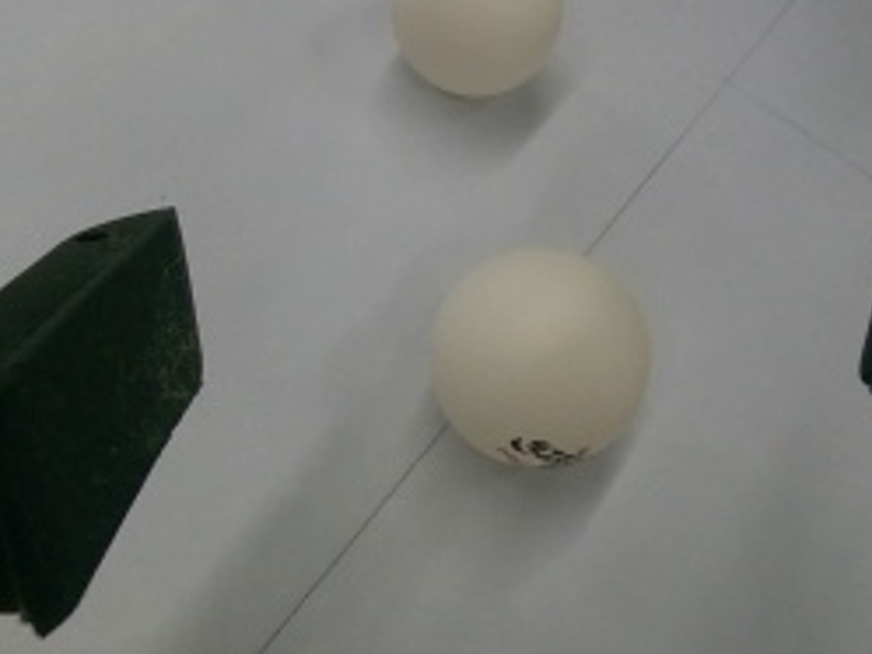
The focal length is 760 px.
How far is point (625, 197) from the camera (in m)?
0.183
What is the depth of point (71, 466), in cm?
7.1
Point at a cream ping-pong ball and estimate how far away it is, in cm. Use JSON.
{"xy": [541, 351], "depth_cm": 12.2}
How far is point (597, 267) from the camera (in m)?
0.134
